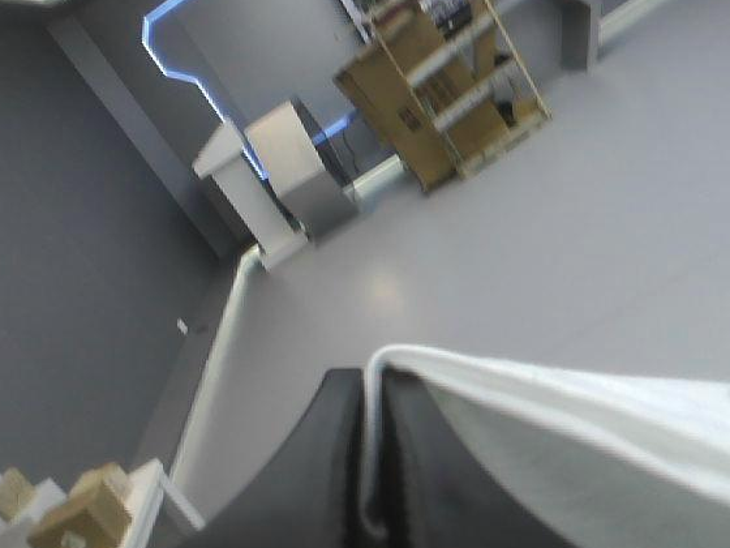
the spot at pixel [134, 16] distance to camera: 202.5 inches.
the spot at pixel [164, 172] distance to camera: 219.5 inches.
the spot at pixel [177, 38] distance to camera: 204.9 inches.
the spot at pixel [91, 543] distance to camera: 63.8 inches.
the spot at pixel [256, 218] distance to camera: 207.7 inches.
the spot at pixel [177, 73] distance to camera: 208.7 inches.
